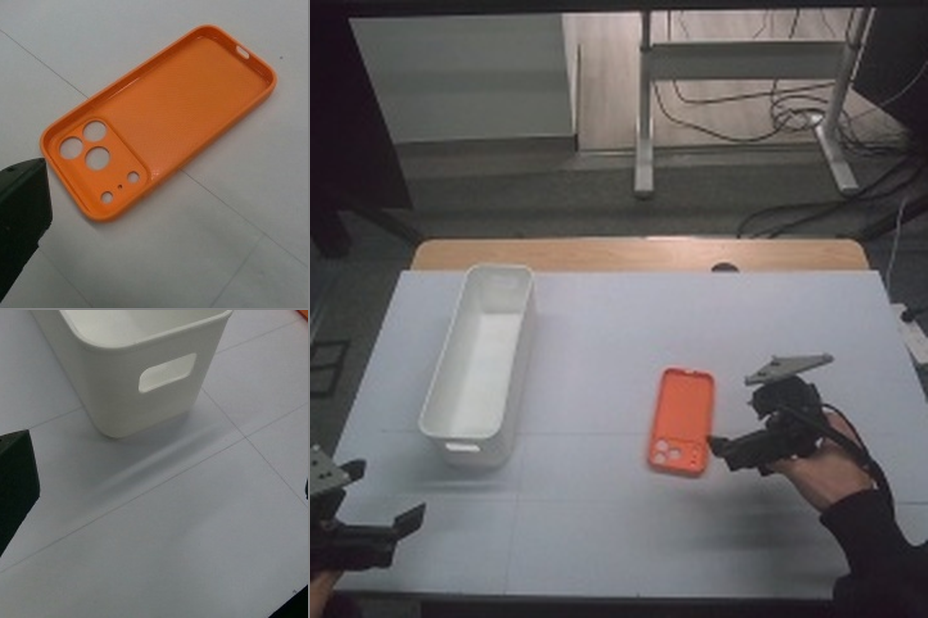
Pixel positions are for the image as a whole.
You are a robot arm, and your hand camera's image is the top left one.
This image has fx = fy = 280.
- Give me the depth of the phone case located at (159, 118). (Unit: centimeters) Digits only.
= 19.1
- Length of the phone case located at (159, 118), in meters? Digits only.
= 0.160
